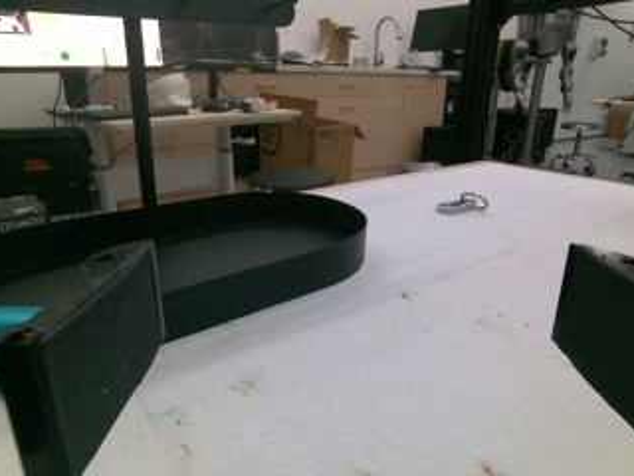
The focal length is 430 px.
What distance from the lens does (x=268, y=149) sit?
2.569 meters

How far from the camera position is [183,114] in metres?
1.561

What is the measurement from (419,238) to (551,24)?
11.119 ft

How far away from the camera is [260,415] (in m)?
0.187

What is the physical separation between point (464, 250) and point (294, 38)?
9.435ft

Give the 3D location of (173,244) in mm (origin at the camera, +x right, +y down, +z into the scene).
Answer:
(-122, 6, 366)

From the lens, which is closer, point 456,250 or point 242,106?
point 456,250

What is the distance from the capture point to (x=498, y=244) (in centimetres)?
37.9

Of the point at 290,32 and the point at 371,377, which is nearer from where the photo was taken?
the point at 371,377

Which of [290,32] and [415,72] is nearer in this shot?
[290,32]

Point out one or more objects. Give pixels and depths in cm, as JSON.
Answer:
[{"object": "metal clip", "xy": [464, 205], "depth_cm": 48.5}]

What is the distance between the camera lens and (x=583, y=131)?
4.264m

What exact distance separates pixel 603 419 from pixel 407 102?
3.366 meters

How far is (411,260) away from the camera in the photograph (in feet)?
1.137

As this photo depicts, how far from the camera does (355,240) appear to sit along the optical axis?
0.307 m

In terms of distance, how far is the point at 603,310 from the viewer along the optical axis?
8.0 cm

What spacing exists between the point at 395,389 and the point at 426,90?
3510mm

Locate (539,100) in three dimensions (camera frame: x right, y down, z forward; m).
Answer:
(1.733, -1.071, 3.331)
